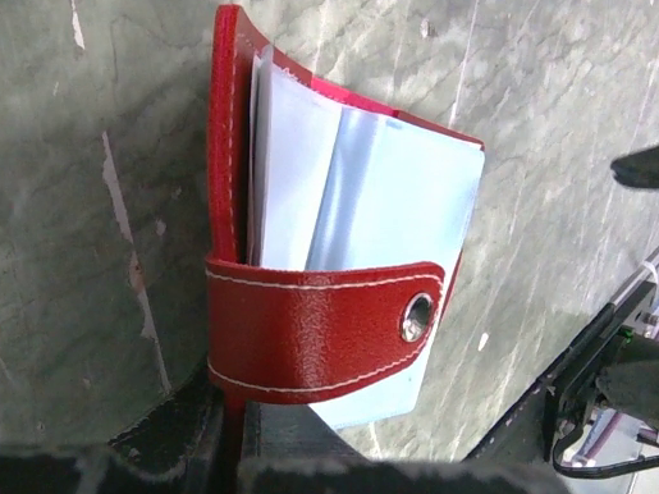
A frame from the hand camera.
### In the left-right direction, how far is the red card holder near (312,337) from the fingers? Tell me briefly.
1.3 centimeters to the right.

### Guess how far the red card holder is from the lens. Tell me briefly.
8.7 centimeters from the camera.

